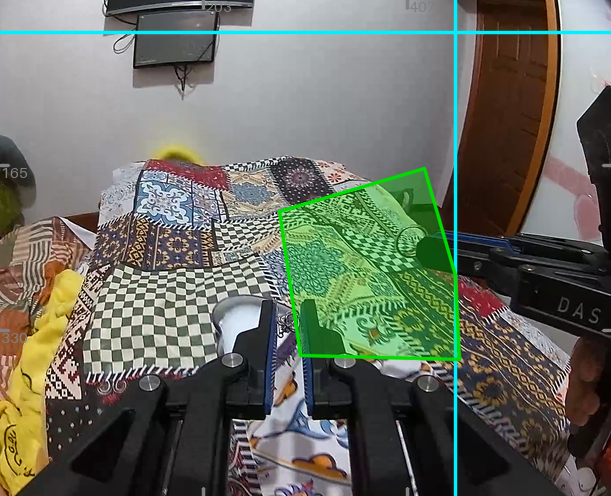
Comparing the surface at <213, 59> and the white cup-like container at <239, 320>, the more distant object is the surface at <213, 59>.
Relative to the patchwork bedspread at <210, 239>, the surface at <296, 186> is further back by 0.273 metres.
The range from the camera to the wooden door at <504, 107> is 1.338 metres.
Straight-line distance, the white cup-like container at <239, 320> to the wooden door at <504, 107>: 2.126 metres.
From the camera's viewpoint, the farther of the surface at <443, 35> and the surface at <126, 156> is the surface at <443, 35>.
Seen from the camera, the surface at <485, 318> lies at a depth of 0.327 metres.
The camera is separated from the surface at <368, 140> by 1.616 metres.
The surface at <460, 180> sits 1.884 metres from the camera.
